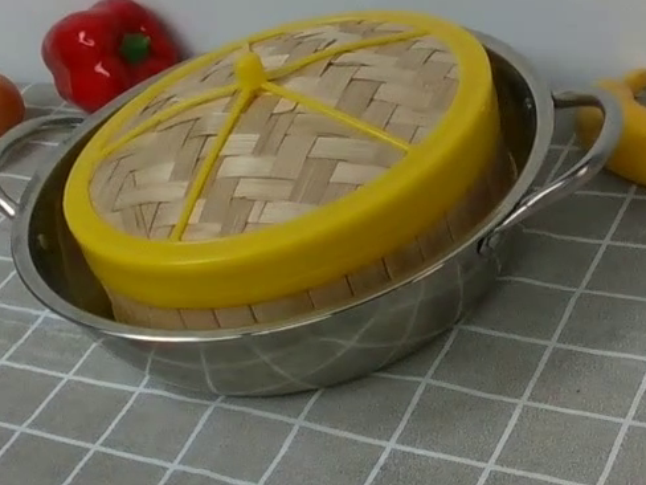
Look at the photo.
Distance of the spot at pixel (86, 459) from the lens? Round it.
0.57 meters
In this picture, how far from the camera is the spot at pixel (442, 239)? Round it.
0.54 meters
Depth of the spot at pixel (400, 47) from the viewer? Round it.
0.62 meters
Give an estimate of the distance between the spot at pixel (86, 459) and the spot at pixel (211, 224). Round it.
0.13 meters
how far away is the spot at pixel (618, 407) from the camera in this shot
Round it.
0.52 meters
